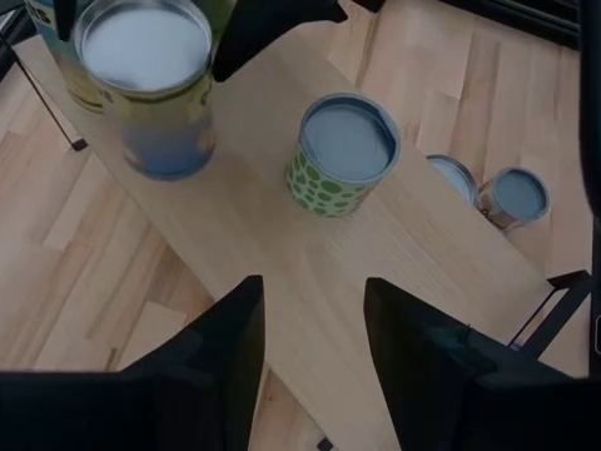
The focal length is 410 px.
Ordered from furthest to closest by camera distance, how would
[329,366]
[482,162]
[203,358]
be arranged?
1. [482,162]
2. [329,366]
3. [203,358]

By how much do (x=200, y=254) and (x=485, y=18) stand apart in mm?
583

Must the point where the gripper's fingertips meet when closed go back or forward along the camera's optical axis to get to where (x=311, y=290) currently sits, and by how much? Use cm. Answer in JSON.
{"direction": "forward", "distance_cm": 16.4}

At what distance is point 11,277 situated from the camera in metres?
0.374

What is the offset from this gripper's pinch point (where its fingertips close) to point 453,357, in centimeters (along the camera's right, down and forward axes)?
(1.8, 0.1, -4.4)

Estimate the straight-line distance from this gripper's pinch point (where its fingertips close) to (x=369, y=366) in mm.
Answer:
174

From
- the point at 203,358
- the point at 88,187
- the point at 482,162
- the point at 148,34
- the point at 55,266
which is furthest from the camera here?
the point at 482,162

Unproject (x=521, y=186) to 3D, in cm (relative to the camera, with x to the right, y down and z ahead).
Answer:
(24.1, -4.3, 45.0)

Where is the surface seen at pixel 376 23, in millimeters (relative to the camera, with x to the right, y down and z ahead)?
(104, -280, 566)

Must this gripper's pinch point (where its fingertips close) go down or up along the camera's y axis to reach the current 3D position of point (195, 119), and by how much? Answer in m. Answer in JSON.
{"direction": "up", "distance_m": 0.084}

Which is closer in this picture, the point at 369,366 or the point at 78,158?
the point at 369,366

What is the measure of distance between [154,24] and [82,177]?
26.2 centimetres

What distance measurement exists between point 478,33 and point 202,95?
525 mm

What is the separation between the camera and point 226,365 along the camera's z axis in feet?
0.199

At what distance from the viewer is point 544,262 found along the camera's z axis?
484 millimetres

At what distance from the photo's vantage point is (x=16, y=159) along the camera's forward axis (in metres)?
0.413

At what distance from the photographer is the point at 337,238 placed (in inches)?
11.42

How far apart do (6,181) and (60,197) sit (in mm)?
58

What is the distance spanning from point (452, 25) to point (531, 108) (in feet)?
0.535

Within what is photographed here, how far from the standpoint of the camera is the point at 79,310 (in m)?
0.375

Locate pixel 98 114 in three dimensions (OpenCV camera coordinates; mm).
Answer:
(-148, -81, 289)

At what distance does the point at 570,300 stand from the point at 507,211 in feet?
0.603

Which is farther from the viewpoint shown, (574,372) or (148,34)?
(574,372)

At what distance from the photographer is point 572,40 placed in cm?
61.4

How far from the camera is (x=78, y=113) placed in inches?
11.32

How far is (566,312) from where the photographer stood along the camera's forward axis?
26.3cm

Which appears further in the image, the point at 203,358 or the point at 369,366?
the point at 369,366
